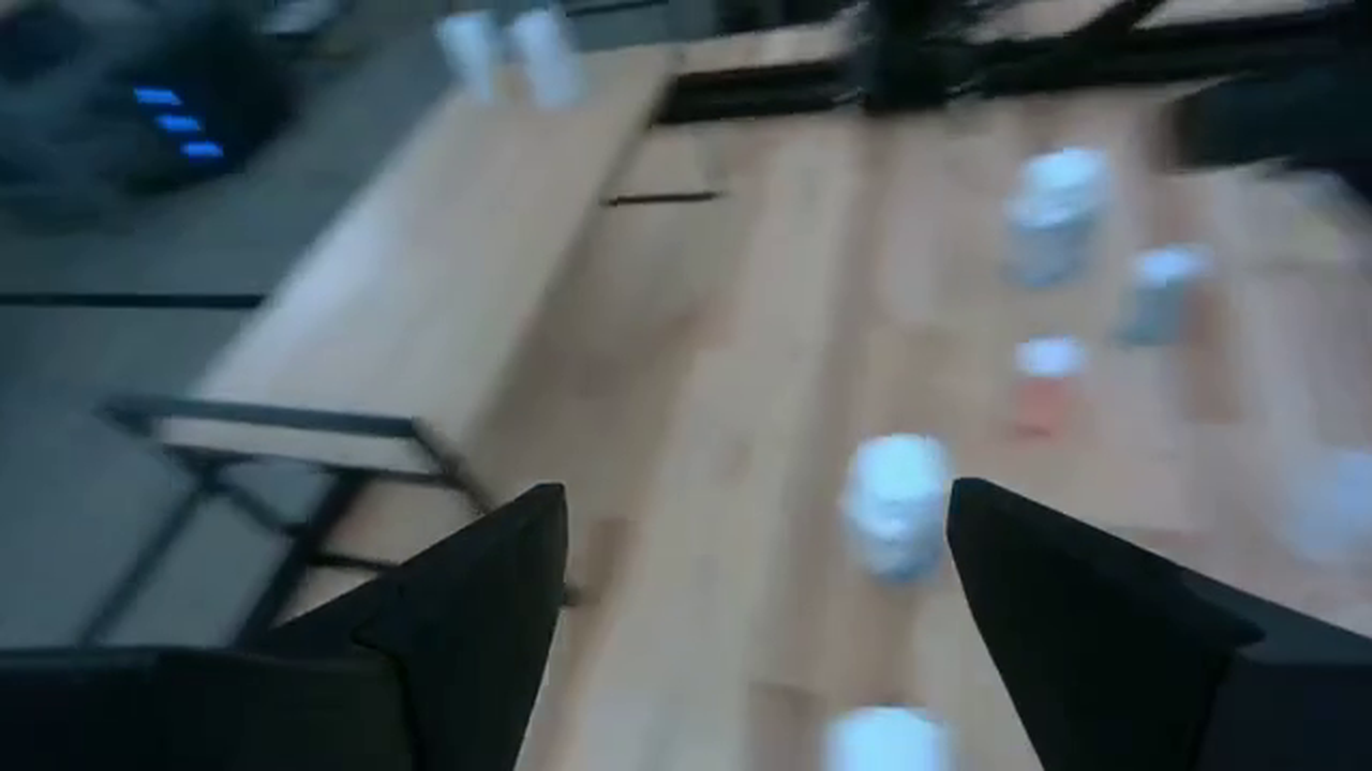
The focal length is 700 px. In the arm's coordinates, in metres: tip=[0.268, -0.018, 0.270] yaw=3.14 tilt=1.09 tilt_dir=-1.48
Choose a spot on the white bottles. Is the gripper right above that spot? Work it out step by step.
White bottles: at (895, 504)
Spot straight below the gripper: below the picture
Gap right in the picture ≈ 0.048 m
Gap up in the picture ≈ 0.120 m
Picture right, in the arm's axes = (cos(yaw), sin(yaw)) = (cos(3.14), sin(3.14)) = (-1.000, 0.002)
Picture up, in the arm's axes = (-sin(yaw), cos(yaw)) = (-0.002, -1.000)
Move = gap right × picture right + gap up × picture up = 0.048 × (-1.000, 0.002) + 0.120 × (-0.002, -1.000) = (-0.048, -0.120) m
New position = tip + move = (0.268, -0.018) + (-0.048, -0.120) = (0.220, -0.138) m
Distance to move = √((-0.048)² + (-0.120)²) = 0.129 m
Lined up (within 0.02 m)? 0.129 ≥ 0.02, so no
